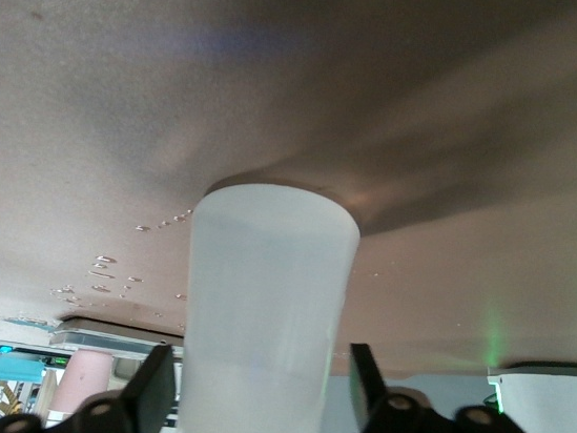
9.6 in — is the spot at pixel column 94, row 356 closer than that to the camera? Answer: no
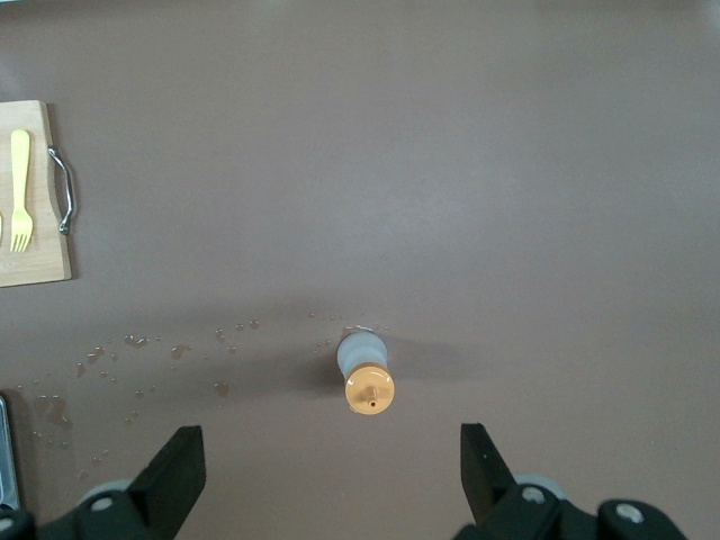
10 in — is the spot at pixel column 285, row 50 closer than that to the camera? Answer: no
